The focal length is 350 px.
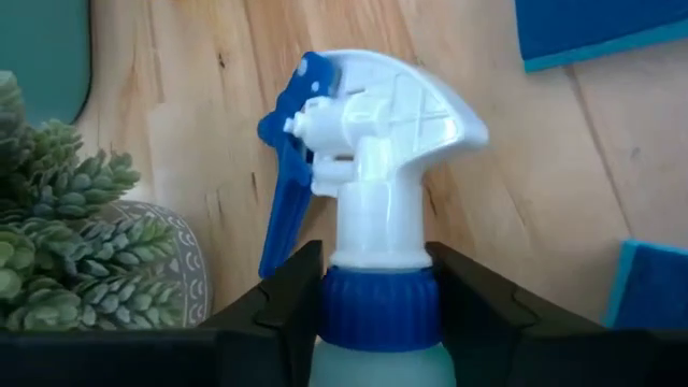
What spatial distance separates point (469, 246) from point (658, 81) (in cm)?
7.3

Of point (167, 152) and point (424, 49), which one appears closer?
point (424, 49)

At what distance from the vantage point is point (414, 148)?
0.264 ft

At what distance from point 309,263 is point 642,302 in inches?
3.45

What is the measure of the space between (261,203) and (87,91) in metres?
0.200

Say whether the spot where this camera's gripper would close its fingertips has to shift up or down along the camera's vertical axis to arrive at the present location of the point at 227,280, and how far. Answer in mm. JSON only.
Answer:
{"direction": "down", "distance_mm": 23}

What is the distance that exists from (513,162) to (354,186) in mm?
63

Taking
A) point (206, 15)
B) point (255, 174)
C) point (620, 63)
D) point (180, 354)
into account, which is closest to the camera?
point (180, 354)

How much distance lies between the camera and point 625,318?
0.093 m

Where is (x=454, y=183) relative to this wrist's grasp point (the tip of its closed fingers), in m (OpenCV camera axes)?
(0.029, -0.024, 0.016)

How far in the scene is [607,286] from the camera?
10.2cm

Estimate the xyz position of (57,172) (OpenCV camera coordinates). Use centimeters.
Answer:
(-10.1, -0.9, 12.0)

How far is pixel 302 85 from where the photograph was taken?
0.104 metres

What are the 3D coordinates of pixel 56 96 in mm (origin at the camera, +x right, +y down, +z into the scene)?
(-212, -74, 252)

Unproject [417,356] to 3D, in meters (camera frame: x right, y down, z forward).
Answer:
(0.017, 0.037, 0.080)

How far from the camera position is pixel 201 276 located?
0.168 meters

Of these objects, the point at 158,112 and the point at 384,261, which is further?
the point at 158,112

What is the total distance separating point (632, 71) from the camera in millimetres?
103

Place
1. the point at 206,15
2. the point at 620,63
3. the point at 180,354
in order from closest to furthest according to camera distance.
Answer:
the point at 180,354, the point at 620,63, the point at 206,15

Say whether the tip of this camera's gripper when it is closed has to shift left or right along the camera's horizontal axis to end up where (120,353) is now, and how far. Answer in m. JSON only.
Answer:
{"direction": "left", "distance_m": 0.033}

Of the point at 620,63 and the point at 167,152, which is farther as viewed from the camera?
the point at 167,152

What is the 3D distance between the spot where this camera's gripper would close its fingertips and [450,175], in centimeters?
4.2

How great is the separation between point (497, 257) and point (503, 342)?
60 mm

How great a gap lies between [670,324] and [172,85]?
242 millimetres

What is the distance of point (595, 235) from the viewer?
0.341 feet

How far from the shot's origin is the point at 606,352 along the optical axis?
41 millimetres

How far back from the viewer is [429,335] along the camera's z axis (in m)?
0.081
